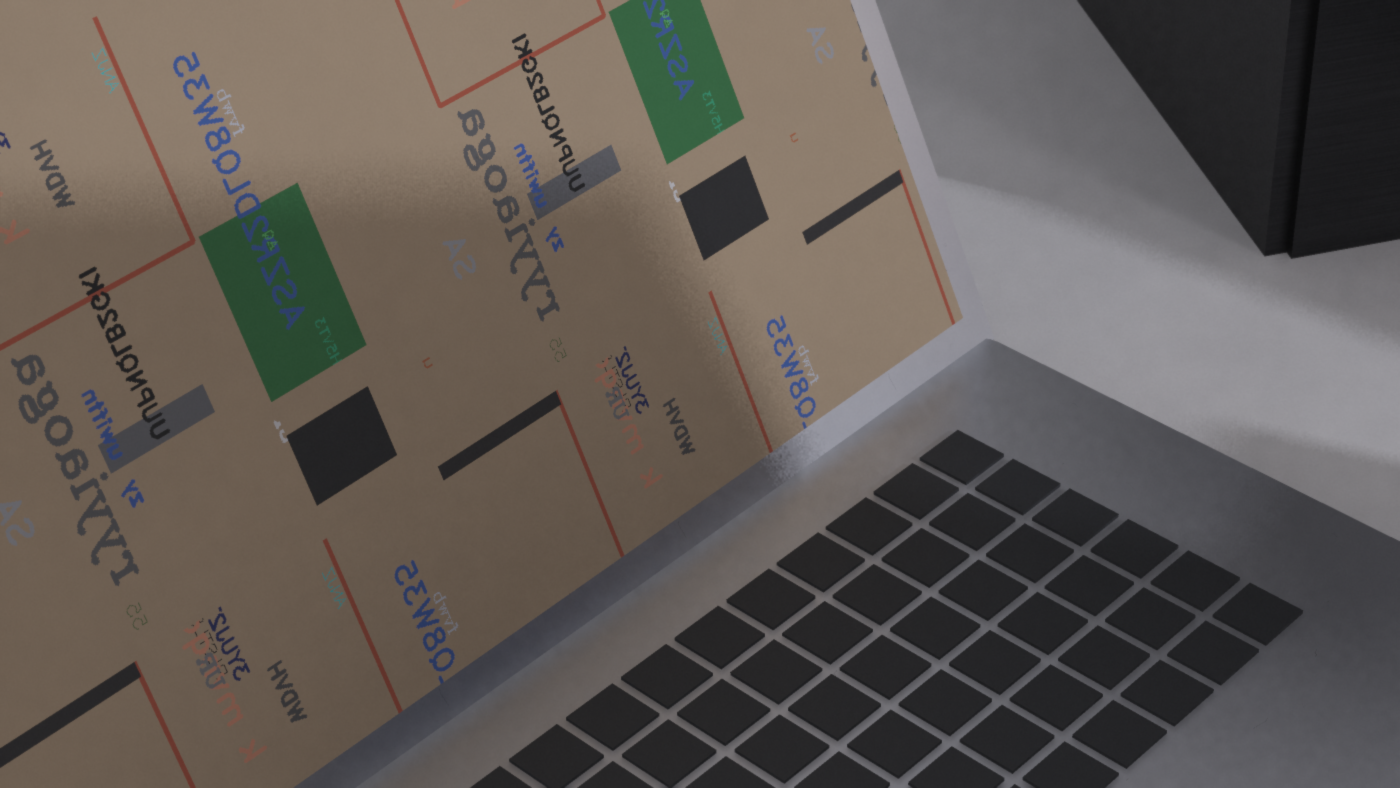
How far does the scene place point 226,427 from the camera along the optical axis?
66.7 cm

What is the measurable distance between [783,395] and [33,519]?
21.9 centimetres

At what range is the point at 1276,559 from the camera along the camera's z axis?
0.746 meters

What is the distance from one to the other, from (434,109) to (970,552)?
17.9 centimetres

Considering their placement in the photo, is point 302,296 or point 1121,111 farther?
point 1121,111

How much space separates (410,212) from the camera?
27.50 inches

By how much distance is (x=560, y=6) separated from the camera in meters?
0.726

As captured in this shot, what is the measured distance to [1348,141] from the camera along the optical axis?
85.1 centimetres

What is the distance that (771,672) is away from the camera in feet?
2.352

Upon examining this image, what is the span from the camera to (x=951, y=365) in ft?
2.675

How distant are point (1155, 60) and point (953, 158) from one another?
0.074 metres

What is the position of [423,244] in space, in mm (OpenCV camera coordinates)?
(-66, -36, 701)

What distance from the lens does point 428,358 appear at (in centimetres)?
70.2

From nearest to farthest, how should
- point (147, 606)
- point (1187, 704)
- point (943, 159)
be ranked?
1. point (147, 606)
2. point (1187, 704)
3. point (943, 159)

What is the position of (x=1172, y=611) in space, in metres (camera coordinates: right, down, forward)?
(0.118, 0.054, 0.730)

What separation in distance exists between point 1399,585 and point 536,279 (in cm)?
23.0

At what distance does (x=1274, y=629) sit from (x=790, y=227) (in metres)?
0.165

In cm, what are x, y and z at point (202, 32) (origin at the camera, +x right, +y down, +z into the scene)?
(-11.3, -8.2, 66.2)

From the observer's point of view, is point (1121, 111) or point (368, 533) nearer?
point (368, 533)

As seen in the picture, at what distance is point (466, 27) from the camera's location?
0.708 m

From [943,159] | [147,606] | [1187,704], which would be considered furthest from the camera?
[943,159]

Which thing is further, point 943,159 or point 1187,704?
point 943,159

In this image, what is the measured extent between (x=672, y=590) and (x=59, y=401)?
17.6 cm
